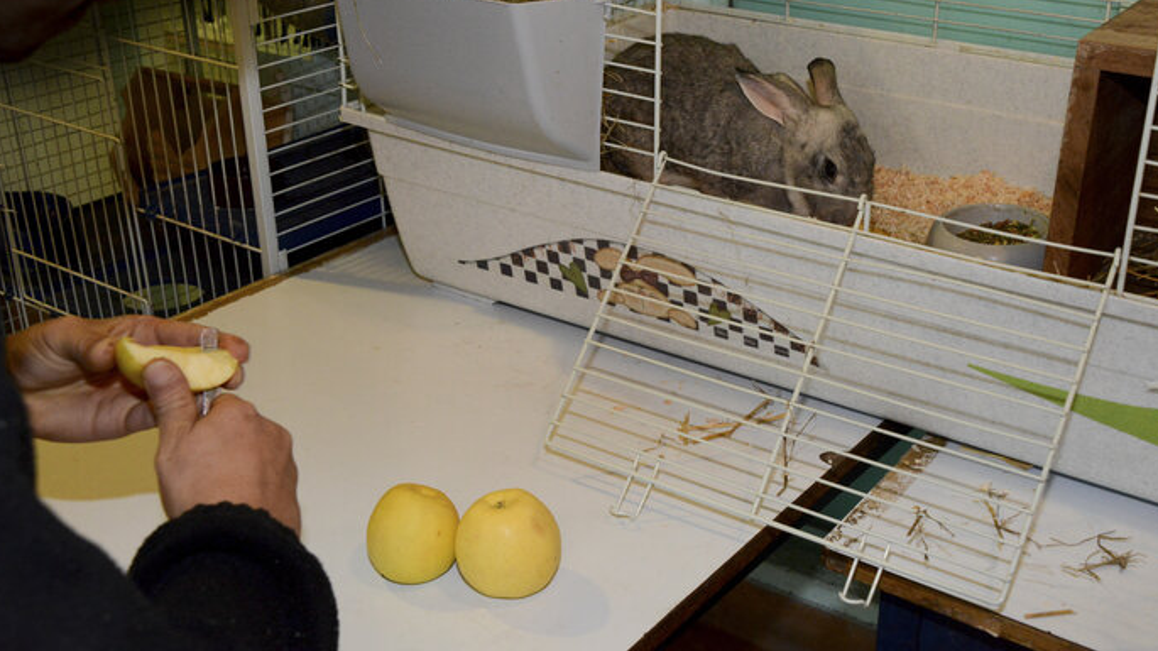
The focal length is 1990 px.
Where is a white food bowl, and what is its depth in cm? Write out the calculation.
Location: (983, 249)
Endpoints: (930, 229), (1043, 239)
Span in the image = sqrt((1043 - 930)**2 + (239 - 229)**2) = 113 px
Real span ~ 11.3 cm
Depth = focal length * real span / span in the image = 1990 * 11.3 / 113 = 199.0 cm
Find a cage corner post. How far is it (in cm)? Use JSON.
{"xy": [247, 71], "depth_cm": 208.8}
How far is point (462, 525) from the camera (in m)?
1.664
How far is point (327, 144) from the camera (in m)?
2.245
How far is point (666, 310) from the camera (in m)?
1.949
